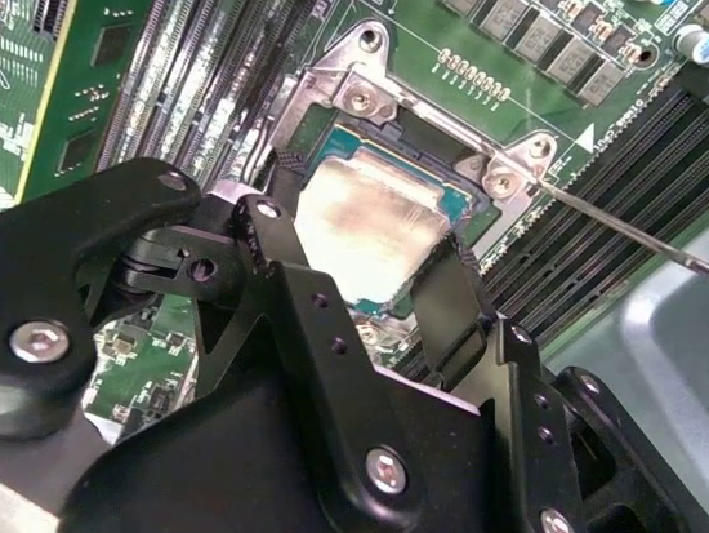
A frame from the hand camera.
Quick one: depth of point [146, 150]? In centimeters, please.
Approx. 14.0 cm

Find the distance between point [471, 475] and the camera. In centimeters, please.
Approx. 7.9 cm

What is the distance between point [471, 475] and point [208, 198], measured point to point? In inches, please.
Approx. 3.0 in

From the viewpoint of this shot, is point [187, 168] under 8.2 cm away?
No

